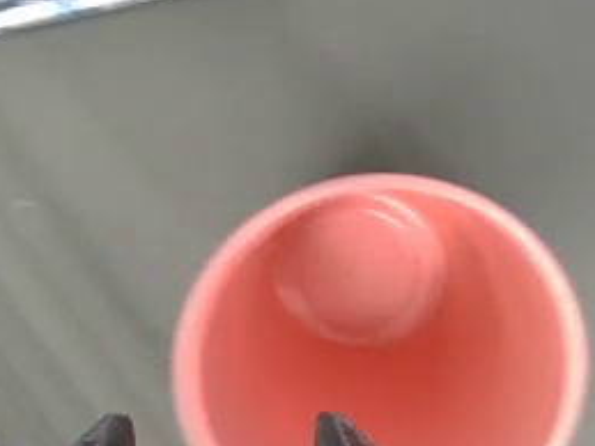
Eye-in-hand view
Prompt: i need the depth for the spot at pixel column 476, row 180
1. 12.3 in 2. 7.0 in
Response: 1.

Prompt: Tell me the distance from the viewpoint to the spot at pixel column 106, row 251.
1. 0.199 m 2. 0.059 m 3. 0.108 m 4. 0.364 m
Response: 4.

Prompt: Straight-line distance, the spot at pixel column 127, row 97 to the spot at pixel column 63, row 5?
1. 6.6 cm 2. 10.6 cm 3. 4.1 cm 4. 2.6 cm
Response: 3.

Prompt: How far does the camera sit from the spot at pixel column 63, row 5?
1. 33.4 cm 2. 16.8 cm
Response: 1.

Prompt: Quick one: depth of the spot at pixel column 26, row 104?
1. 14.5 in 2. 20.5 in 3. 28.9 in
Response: 1.

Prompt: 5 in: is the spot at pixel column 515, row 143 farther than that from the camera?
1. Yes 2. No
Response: 1.

